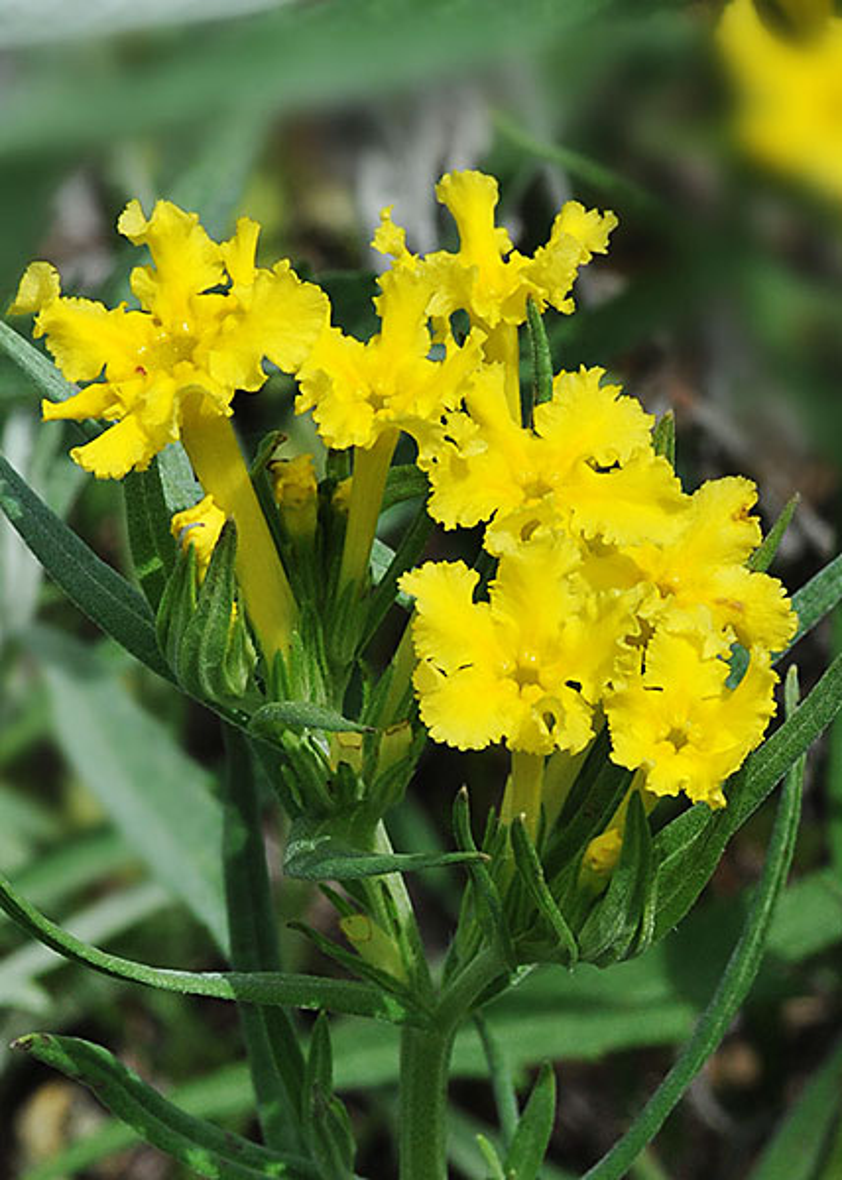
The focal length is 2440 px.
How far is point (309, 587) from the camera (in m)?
0.172
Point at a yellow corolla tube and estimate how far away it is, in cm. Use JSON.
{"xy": [183, 370], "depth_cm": 16.1}
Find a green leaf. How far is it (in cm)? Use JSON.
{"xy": [721, 998], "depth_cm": 17.8}
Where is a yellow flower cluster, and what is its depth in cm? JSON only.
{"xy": [534, 490], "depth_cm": 16.2}
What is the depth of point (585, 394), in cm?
16.2
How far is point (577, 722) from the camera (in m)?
0.156
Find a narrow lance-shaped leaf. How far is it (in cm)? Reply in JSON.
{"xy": [258, 950], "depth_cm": 19.5}
